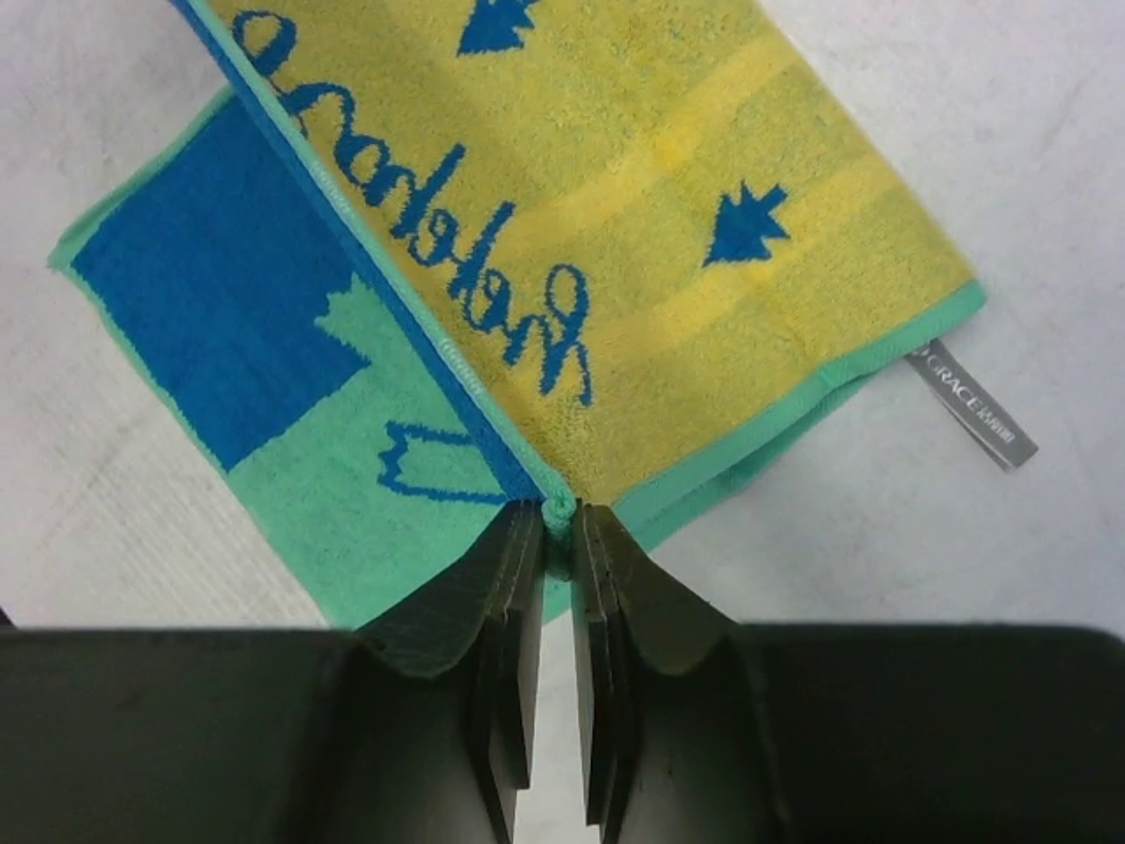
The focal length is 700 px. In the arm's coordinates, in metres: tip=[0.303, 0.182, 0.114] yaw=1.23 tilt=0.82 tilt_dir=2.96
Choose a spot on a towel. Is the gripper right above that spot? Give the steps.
Towel: at (278, 356)
Spot straight below the gripper: (593, 459)
Error right in the image ≈ -0.132 m
Error up in the image ≈ 0.036 m
Image right, in the arm's axes = (cos(yaw), sin(yaw)) = (cos(1.23), sin(1.23)) = (0.334, 0.942)
Image up, in the arm's axes = (-sin(yaw), cos(yaw)) = (-0.942, 0.334)
Move = error right × image right + error up × image up = -0.132 × (0.334, 0.942) + 0.036 × (-0.942, 0.334) = (-0.078, -0.112) m
New position = tip + move = (0.303, 0.182) + (-0.078, -0.112) = (0.225, 0.070) m
Length of the move = √((-0.078)² + (-0.112)²) = 0.136 m
Lined up (within 0.02 m)? 0.136 ≥ 0.02, so no
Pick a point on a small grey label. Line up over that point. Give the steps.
Small grey label: at (967, 400)
Spot straight below the gripper: (593, 459)
Error right in the image ≈ 0.127 m
Error up in the image ≈ 0.022 m
Image right, in the arm's axes = (cos(yaw), sin(yaw)) = (cos(1.23), sin(1.23)) = (0.334, 0.942)
Image up, in the arm's axes = (-sin(yaw), cos(yaw)) = (-0.942, 0.334)
Move = error right × image right + error up × image up = 0.127 × (0.334, 0.942) + 0.022 × (-0.942, 0.334) = (0.022, 0.127) m
New position = tip + move = (0.303, 0.182) + (0.022, 0.127) = (0.325, 0.309) m
Length of the move = √(0.022² + 0.127²) = 0.129 m
Lined up already (within 0.02 m)? 0.129 ≥ 0.02, so no
